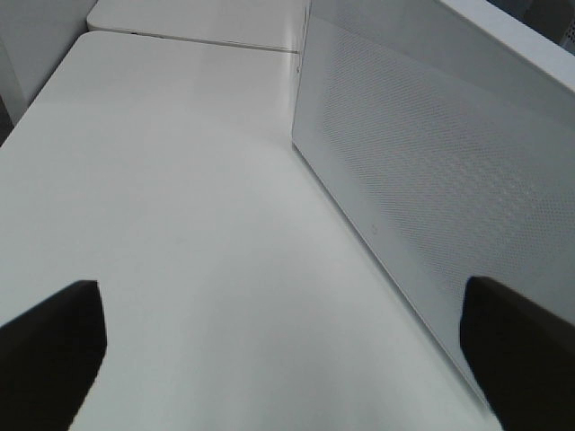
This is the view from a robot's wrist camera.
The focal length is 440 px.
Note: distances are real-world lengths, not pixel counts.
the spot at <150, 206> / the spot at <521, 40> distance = 35.1 centimeters
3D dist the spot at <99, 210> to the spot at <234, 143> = 16.9 centimeters
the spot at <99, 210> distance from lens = 44.3 centimeters
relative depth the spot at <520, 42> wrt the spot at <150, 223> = -18.9 centimeters
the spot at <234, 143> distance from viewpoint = 52.9 centimeters
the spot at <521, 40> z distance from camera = 25.1 centimeters
